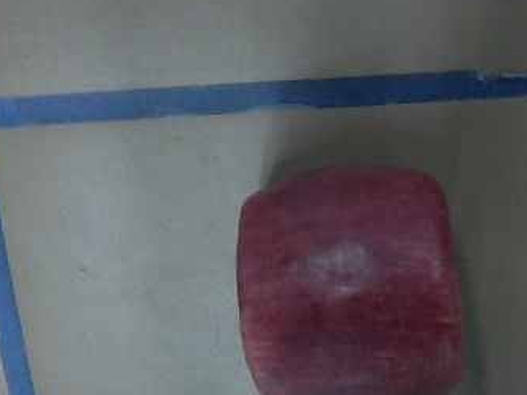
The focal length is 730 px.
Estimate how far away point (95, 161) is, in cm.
25.0
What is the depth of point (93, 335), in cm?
26.9
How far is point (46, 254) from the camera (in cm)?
26.0
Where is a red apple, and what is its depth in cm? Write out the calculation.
Position in the image: (348, 273)
Edge pixels: (240, 299), (458, 281)
Size in pixels = √((458 − 240)² + (299 − 281)²) = 219 px
True size ≈ 6.1 cm
Depth = focal length × true size / size in pixels = 730 × 6.1 / 219 = 20.3 cm
